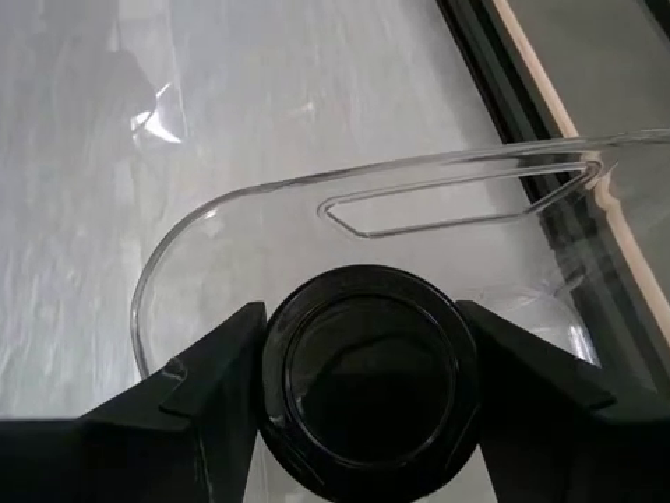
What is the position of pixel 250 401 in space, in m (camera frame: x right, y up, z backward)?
(-0.016, -0.028, -0.086)

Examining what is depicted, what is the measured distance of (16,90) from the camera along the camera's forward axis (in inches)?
10.16

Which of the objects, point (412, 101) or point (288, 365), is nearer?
point (288, 365)

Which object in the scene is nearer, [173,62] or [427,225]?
[427,225]

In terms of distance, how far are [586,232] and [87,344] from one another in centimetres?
25.2

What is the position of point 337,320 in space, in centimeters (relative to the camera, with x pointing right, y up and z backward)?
(0.0, -1.3, -8.4)

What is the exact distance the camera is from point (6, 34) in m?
0.269

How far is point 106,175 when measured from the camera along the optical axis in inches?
9.65

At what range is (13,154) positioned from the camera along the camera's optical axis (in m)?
0.246

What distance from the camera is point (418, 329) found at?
8.2 cm

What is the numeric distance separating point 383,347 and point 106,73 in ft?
0.861

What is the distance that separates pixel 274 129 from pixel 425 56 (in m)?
0.104

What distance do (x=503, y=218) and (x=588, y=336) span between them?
70mm

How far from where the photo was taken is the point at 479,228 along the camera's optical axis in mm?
240

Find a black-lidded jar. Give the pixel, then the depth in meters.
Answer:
(365,376), 0.081 meters

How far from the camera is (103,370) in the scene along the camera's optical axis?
21.3cm

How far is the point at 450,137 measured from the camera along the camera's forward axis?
10.24 inches

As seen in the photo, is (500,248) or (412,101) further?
(412,101)
